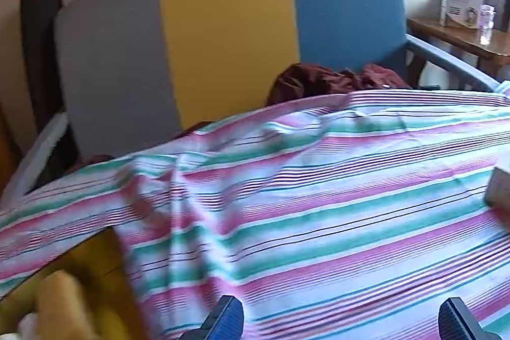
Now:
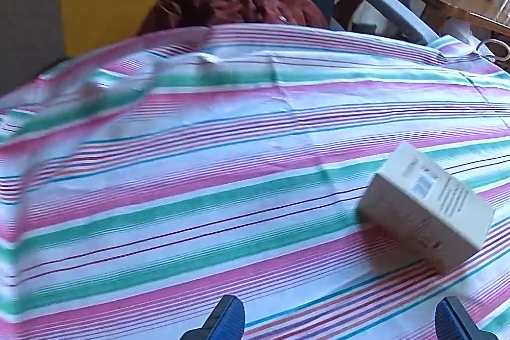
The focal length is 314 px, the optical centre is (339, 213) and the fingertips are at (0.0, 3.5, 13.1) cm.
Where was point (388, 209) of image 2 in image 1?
[504, 191]
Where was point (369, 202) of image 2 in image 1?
[492, 189]
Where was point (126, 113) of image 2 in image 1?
[309, 149]
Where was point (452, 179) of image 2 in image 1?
out of view
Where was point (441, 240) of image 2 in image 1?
out of view
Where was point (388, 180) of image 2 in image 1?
[502, 170]
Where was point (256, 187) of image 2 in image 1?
[419, 190]
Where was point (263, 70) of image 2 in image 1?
[395, 120]
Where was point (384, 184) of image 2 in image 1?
[499, 172]
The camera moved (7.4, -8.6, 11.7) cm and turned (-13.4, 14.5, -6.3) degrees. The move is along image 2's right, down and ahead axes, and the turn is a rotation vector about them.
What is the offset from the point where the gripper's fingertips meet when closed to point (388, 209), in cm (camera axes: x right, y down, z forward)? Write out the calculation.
Same point in image 1: (504, 191)
Lens distortion: large, but it mostly cancels out here
Without the rotation = (504, 191) rotated by (13.4, -14.5, 6.3) degrees = (422, 133)
Shift in y = 133 - 209 = -76 px
Pixels from centre = 133 - 213 = -80 px
Depth = (focal length * move down - pixels from centre * move ahead) / shift = (314 * (-8.6) - (-80) * 11.7) / (-76) = (-2700.4 - (-936)) / (-76) = -1764.4 / (-76) = 23.2 cm
Right of the camera = (x - centre x) * depth / focal length = (388 - 339) * 23.2 / 314 = 3.6 cm
Down from the camera = (y - centre y) * depth / focal length = (209 - 213) * 23.2 / 314 = -0.3 cm
Offset = (right, down, depth) - fingertips = (3.6, -0.3, 23.2) - (0.0, 3.5, 13.1) = (3.6, -3.8, 10.1) cm
Between the fingers? no
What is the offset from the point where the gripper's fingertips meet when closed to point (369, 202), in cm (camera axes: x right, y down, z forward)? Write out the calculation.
Same point in image 1: (492, 189)
Lens distortion: large, but it mostly cancels out here
Without the rotation = (492, 189) rotated by (13.4, -14.5, 6.3) degrees = (412, 130)
Shift in y = 130 - 202 = -72 px
Pixels from centre = 130 - 213 = -83 px
Depth = (focal length * move down - pixels from centre * move ahead) / shift = (314 * (-8.6) - (-83) * 11.7) / (-72) = (-2700.4 - (-971.1)) / (-72) = -1729.3 / (-72) = 24.0 cm
Right of the camera = (x - centre x) * depth / focal length = (369 - 339) * 24.0 / 314 = 2.3 cm
Down from the camera = (y - centre y) * depth / focal length = (202 - 213) * 24.0 / 314 = -0.8 cm
Offset = (right, down, depth) - fingertips = (2.3, -0.8, 24.0) - (0.0, 3.5, 13.1) = (2.3, -4.3, 10.9) cm
Between the fingers? no
